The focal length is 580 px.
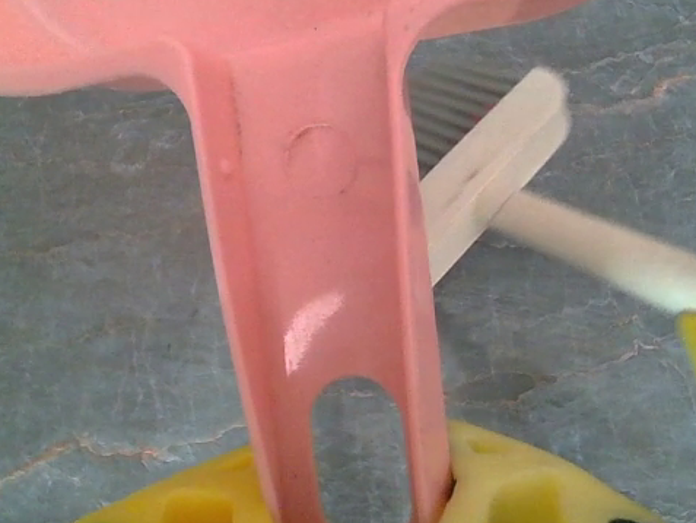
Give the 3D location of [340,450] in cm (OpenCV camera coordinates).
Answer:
(-0.4, 10.3, 31.7)

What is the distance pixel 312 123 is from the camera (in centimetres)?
7.7

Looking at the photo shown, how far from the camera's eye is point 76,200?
356mm

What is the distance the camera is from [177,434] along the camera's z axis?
1.040ft

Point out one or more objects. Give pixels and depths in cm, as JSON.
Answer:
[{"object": "small brush", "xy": [498, 170], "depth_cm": 25.3}, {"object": "pink dustpan", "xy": [330, 317], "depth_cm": 8.2}]

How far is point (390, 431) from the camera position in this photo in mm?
320

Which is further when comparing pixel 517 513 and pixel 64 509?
pixel 64 509

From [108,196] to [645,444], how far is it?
0.349 meters

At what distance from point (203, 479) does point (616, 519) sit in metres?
0.052

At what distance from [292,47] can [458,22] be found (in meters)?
0.022

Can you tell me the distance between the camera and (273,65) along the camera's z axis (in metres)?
0.076

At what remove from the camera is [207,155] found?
0.233 feet

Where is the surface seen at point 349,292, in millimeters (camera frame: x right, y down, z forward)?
(0, 4, 81)

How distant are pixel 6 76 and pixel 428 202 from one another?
19.5 centimetres

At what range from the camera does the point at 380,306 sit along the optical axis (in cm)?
8.1

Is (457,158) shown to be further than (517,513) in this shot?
Yes

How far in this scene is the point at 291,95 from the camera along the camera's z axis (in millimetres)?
76

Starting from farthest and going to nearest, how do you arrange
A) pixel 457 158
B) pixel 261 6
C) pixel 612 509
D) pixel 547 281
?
pixel 547 281 → pixel 457 158 → pixel 261 6 → pixel 612 509
